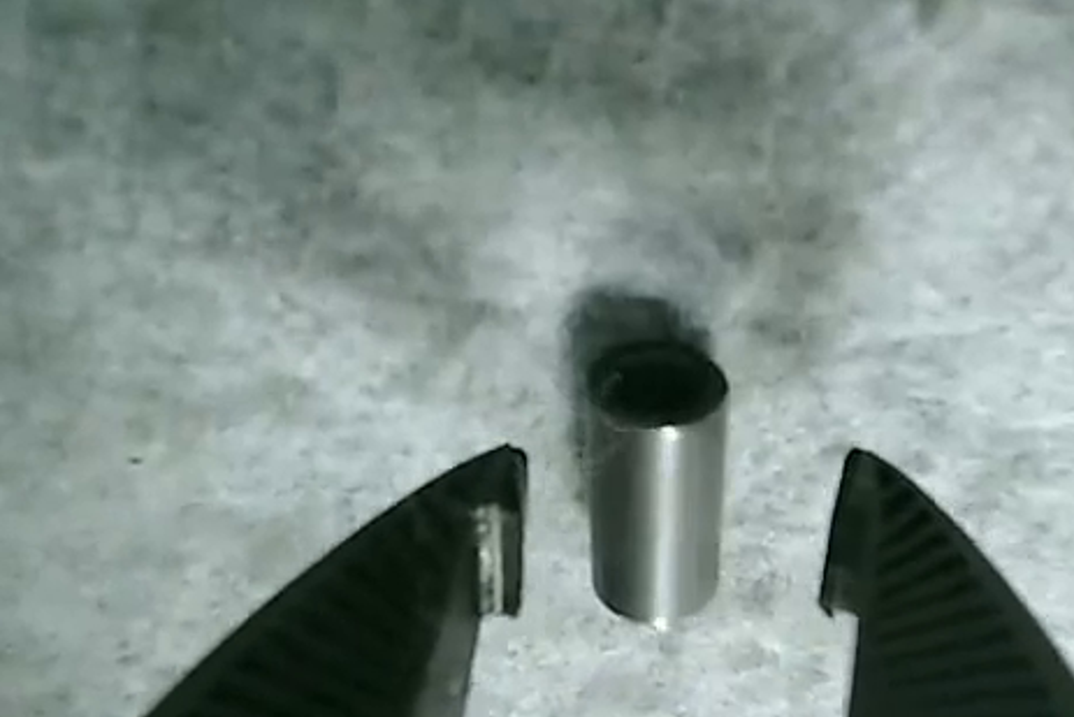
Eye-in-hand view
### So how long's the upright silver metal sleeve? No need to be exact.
4 cm

